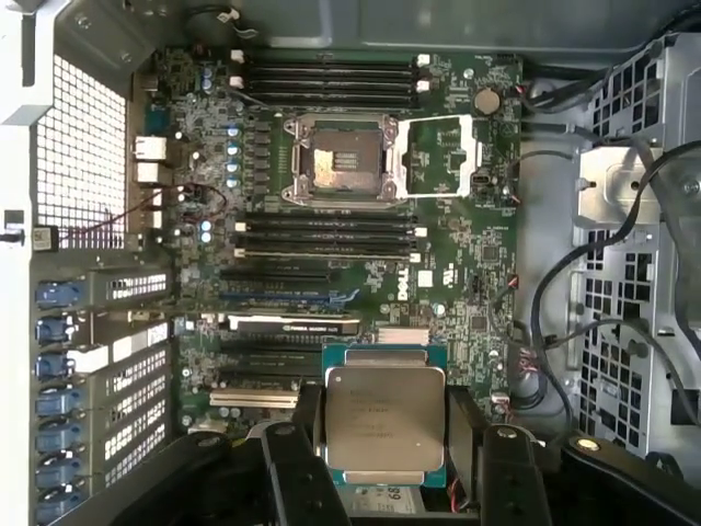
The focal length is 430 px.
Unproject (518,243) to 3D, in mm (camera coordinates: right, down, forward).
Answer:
(144, -21, 372)

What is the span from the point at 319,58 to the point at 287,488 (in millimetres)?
342

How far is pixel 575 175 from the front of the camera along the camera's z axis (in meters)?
0.281

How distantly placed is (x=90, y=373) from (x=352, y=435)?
0.186 m

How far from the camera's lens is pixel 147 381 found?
0.322 m

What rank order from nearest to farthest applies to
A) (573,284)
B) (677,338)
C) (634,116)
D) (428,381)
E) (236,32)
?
(428,381) → (677,338) → (634,116) → (236,32) → (573,284)

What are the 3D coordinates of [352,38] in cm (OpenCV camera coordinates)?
(0.0, -18.0, 33.8)

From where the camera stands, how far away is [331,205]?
0.356 m

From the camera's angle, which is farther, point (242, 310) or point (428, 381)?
point (242, 310)

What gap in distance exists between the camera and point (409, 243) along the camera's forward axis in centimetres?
35.6

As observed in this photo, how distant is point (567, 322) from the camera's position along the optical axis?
1.231 ft

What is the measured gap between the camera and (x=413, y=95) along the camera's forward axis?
348mm

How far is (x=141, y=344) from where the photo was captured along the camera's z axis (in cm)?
31.5

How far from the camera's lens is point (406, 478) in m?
0.156

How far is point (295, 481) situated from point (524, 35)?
357mm

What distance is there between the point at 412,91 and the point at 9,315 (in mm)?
305

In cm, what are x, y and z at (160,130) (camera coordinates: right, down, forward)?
(-15.6, -11.2, 35.1)

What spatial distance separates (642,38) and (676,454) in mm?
301

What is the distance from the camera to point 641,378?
29.0cm

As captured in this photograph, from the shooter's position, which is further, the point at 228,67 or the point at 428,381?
the point at 228,67

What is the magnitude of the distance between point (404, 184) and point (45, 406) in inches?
10.94

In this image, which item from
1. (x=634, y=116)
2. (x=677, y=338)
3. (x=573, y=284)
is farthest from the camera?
(x=573, y=284)

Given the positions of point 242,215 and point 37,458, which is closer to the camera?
point 37,458
